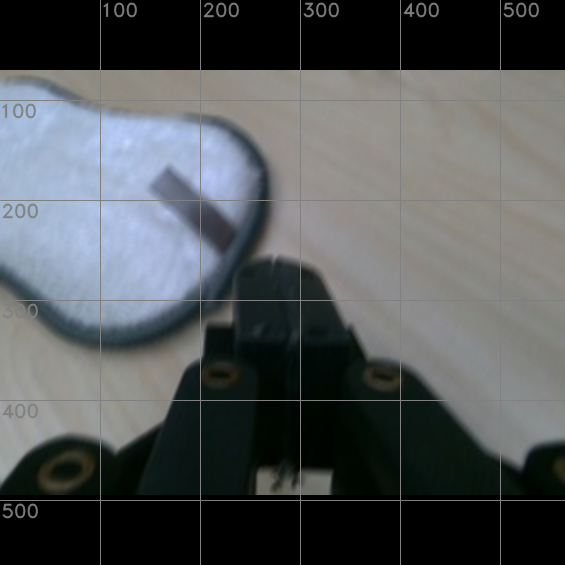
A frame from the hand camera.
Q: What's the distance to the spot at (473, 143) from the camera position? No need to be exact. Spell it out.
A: One hundred eighty-seven millimetres.
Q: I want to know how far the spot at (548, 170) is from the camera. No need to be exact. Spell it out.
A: One hundred seventy-eight millimetres.
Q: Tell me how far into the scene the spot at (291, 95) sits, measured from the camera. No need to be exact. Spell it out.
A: Two hundred nine millimetres.
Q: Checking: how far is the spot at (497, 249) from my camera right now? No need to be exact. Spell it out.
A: One hundred sixty-four millimetres.
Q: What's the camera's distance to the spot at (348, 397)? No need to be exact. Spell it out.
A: Seventy millimetres.
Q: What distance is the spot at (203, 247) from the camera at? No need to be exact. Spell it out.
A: One hundred fifty-seven millimetres.
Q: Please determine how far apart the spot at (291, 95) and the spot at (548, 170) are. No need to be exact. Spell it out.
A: One hundred four millimetres.
